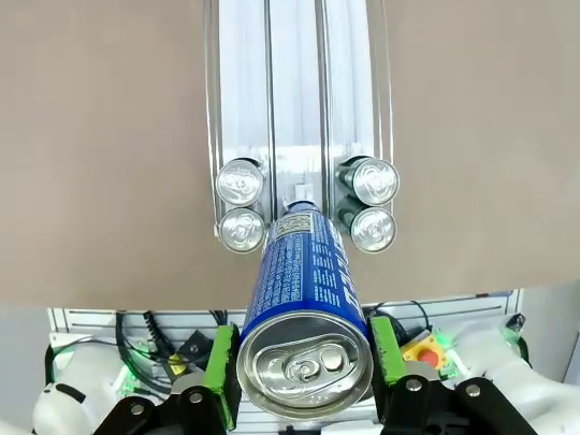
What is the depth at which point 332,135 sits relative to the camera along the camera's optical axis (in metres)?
0.538

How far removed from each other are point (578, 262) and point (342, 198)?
0.492 metres

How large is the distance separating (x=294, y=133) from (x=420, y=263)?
0.275 m

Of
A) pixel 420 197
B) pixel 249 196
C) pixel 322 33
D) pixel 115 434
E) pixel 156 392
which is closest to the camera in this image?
pixel 115 434

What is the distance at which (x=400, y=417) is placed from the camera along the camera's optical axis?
8.6cm

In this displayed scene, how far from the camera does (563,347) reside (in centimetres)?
162.4

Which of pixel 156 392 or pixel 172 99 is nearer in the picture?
pixel 172 99

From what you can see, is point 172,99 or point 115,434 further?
point 172,99

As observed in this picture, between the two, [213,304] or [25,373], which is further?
[25,373]

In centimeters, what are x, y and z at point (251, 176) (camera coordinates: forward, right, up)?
(42.3, -4.2, 4.5)

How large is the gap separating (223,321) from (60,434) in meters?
0.369

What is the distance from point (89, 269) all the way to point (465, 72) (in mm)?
668

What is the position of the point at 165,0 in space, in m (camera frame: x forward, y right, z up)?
(0.499, -0.181, 0.327)

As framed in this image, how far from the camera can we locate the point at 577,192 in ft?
1.884

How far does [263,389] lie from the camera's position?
12.7 centimetres

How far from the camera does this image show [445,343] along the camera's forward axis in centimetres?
75.2

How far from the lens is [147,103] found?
525 mm

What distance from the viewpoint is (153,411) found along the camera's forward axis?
96 mm

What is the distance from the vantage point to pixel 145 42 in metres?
0.509

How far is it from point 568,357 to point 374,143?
1977 millimetres

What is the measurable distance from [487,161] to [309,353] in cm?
54.8

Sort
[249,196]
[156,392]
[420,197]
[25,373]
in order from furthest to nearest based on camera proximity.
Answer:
1. [25,373]
2. [156,392]
3. [420,197]
4. [249,196]

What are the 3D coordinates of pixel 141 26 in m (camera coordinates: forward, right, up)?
(0.504, -0.218, 0.289)
